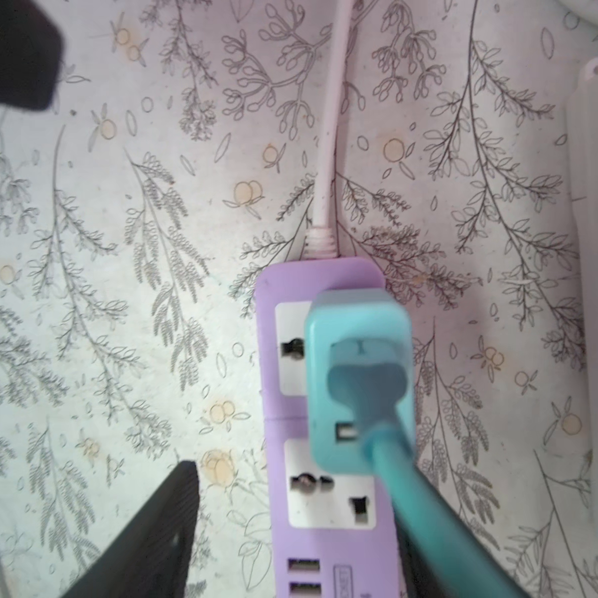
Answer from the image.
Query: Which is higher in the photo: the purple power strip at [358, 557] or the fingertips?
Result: The fingertips
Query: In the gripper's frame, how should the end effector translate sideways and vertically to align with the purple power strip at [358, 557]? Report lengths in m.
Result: Right by 0.024 m, down by 0.056 m
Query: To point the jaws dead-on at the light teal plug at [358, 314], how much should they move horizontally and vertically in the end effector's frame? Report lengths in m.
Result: Right by 0.015 m, up by 0.047 m
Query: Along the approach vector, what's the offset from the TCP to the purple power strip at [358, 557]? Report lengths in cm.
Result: 1.2 cm
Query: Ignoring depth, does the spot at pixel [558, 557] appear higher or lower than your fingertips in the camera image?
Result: Lower
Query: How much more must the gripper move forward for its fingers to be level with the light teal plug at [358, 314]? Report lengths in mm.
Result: 8 mm
